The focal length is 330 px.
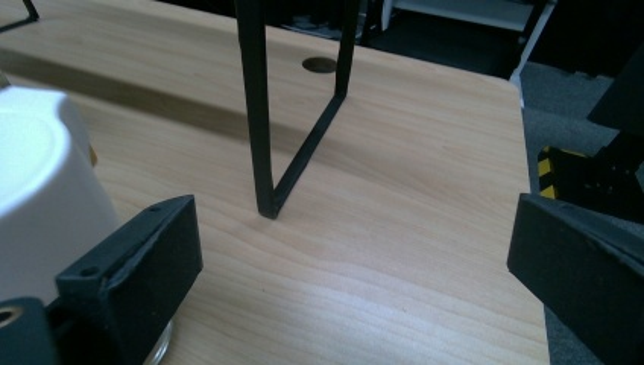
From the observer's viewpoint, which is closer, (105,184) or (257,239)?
(257,239)

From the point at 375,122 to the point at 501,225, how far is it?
0.146 meters

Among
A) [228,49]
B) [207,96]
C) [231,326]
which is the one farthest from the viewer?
[228,49]

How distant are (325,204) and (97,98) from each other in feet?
0.831

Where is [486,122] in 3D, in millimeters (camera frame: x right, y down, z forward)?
(171, -64, 340)

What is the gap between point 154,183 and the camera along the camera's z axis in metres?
0.245

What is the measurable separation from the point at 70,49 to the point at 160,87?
14.7 centimetres

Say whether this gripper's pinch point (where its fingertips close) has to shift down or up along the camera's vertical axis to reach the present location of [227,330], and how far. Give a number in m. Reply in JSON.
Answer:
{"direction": "down", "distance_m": 0.069}

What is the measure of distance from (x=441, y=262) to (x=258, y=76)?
160mm

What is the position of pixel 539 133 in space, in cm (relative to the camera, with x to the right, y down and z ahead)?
(98.6, -23.0, 147.7)

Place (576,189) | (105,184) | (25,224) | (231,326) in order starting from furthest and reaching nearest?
1. (576,189)
2. (105,184)
3. (231,326)
4. (25,224)

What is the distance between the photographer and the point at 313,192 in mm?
249

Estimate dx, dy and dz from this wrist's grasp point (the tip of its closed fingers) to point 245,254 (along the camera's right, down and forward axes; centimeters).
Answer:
(-5.7, 3.6, 9.5)

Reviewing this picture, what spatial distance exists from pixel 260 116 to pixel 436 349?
0.500 ft

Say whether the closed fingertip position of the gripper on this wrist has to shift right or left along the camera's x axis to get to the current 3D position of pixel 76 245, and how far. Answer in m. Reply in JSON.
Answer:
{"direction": "left", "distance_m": 0.069}

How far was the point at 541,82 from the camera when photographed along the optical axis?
185.3 cm

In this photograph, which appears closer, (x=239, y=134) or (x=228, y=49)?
(x=239, y=134)

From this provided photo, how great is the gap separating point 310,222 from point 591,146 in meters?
1.704

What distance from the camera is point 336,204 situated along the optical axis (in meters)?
0.243

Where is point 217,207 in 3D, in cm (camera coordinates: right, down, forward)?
(-7.3, 1.6, 23.3)

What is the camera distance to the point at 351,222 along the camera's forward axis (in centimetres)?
23.2

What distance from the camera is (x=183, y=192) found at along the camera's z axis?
24.0cm

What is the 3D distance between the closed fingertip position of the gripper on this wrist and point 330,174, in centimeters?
15.4

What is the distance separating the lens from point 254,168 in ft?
0.626

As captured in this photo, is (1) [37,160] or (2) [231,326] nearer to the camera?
(1) [37,160]

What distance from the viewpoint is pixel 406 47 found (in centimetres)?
93.2

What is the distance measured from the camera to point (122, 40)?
41.2 centimetres
